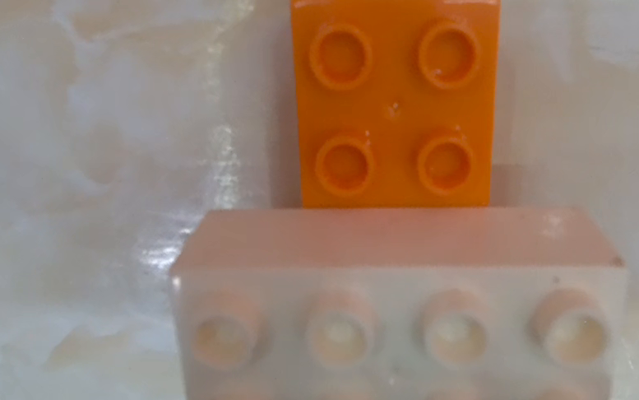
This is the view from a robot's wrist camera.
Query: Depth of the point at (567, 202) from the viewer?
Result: The point at (567, 202) sits about 11 cm away.
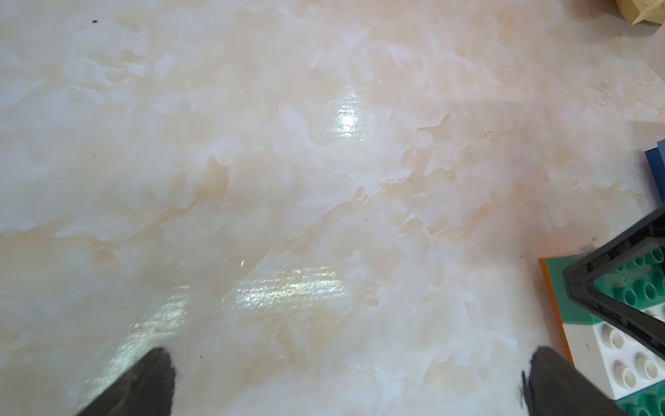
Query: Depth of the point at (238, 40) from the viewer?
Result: The point at (238, 40) sits about 21 cm away.
